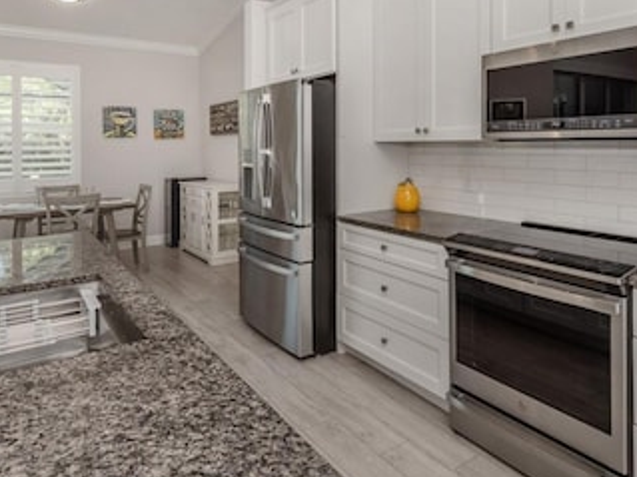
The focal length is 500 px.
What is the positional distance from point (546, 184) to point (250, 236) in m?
1.98

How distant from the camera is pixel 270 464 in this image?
80 centimetres

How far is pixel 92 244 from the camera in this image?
2.31 meters

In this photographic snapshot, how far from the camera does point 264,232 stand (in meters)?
3.44

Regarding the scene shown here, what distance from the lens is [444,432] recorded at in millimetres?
2530

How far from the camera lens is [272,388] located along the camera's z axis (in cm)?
297

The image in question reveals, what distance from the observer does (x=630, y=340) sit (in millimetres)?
1777

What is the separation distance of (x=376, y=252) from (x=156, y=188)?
15.2 ft

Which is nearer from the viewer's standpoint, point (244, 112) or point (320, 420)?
point (320, 420)

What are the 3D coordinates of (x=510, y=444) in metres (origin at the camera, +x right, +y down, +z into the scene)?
(0.80, 0.81, 2.23)

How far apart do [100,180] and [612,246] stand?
230 inches

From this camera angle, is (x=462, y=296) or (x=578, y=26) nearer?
(x=578, y=26)

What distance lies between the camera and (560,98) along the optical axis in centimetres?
202

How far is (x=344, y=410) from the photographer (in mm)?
2749

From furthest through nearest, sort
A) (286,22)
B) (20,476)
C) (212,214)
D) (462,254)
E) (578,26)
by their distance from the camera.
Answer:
(212,214) → (286,22) → (462,254) → (578,26) → (20,476)

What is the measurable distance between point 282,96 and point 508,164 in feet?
4.67

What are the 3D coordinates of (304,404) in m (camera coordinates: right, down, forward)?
(-0.07, 0.82, 2.80)

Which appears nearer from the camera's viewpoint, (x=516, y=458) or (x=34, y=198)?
(x=516, y=458)

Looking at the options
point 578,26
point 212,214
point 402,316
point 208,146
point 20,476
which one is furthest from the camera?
point 208,146

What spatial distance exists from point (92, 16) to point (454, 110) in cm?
476

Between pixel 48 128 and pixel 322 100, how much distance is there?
173 inches

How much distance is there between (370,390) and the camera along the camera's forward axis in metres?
2.94

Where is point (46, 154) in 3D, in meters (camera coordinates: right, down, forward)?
(-3.24, -1.05, 5.97)
